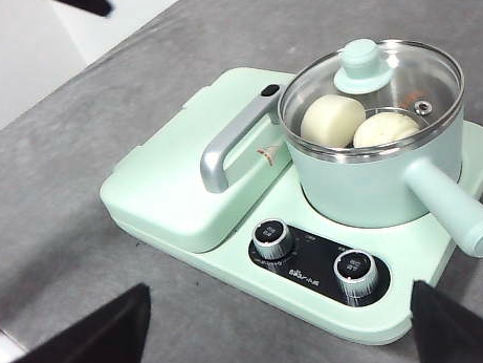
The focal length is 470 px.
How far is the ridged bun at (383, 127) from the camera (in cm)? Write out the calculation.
Actual size ~ 5.3 cm
Endpoints: (355, 132), (416, 123)
Size in pixels = sqrt((416 - 355)**2 + (132 - 123)**2) = 62 px
Depth = focal length * actual size / size in pixels = 470 * 5.3 / 62 = 40.2 cm
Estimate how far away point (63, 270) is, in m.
0.566
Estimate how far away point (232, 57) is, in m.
0.844
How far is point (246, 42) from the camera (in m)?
0.871
